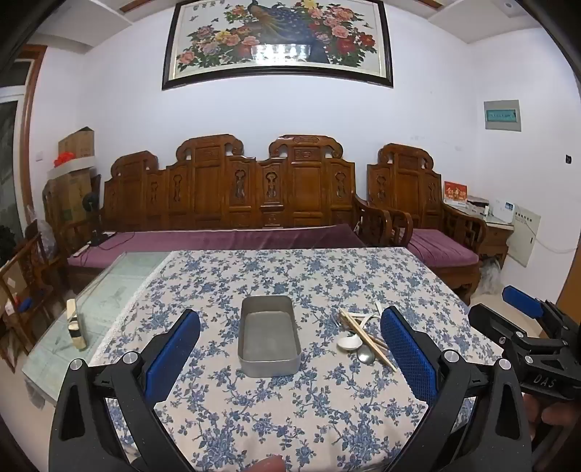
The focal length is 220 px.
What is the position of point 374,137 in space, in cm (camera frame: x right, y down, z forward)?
(63.4, -82.1, 145.0)

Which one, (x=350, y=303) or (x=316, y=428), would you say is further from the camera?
(x=350, y=303)

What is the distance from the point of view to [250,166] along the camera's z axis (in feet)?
4.849

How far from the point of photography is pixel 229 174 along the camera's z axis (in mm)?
1479

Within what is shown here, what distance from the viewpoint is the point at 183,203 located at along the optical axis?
1493 mm

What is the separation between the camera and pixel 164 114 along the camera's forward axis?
1.316 meters

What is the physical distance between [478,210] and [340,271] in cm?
160.6

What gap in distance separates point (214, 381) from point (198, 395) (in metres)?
0.047

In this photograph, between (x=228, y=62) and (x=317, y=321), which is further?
(x=228, y=62)

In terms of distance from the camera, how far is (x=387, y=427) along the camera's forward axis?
0.262m

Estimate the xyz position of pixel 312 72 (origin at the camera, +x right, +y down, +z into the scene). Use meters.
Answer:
(0.160, -1.268, 1.256)

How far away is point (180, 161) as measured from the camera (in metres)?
1.439

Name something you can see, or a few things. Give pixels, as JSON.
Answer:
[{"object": "glass-topped table", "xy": [109, 291]}]

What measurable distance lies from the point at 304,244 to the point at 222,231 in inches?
22.52

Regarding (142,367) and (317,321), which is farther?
(317,321)

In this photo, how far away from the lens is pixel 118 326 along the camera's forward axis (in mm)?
452

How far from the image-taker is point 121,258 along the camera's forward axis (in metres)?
0.822

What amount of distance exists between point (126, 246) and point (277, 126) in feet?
4.381
